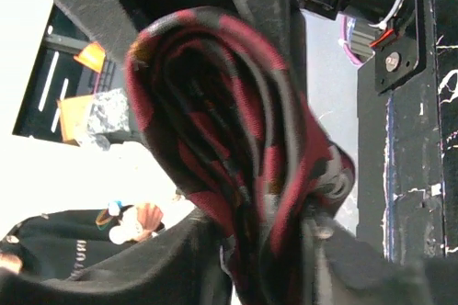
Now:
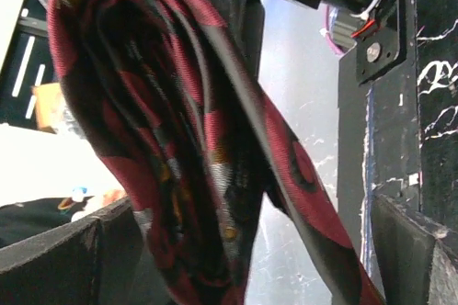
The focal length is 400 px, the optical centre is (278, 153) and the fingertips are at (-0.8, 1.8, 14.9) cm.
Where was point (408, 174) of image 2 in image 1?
[431, 184]
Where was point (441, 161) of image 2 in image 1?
out of view
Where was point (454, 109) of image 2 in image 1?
out of view
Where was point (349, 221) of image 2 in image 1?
[371, 232]
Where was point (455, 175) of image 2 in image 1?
out of view
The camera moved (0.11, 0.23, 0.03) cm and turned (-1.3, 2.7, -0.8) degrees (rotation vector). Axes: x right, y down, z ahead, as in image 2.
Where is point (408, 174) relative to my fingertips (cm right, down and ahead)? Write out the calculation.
Match in image 1: (431, 184)
Lens distortion: small
Corrected for the turn = (431, 184) rotated by (1.3, -2.7, 0.8) degrees = (409, 176)
Disparity in y = 176 − 174 = 2 px, too small to triangulate
Depth by eye ≈ 33.5 cm
Right of the camera = (x − centre x) × depth ÷ focal length = (408 − 278) × 33.5 ÷ 400 = 10.9 cm
Down from the camera = (y − centre y) × depth ÷ focal length = (174 − 153) × 33.5 ÷ 400 = 1.8 cm
From the fingertips = (right, down, depth) − fingertips = (10.9, 1.8, 33.5) − (-0.8, 1.8, 14.9) = (11.7, 0.0, 18.6) cm
Between the fingers? no
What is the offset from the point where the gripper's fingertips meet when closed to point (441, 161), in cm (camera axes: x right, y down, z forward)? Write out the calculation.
Match in image 1: out of view, so can't triangulate
Depth by eye ≈ 30.1 cm
Right of the camera = (x − centre x) × depth ÷ focal length = (441 − 278) × 30.1 ÷ 400 = 12.3 cm
Down from the camera = (y − centre y) × depth ÷ focal length = (161 − 153) × 30.1 ÷ 400 = 0.6 cm
From the fingertips = (right, down, depth) − fingertips = (12.3, 0.6, 30.1) − (-0.8, 1.8, 14.9) = (13.1, -1.2, 15.2) cm
Between the fingers? no
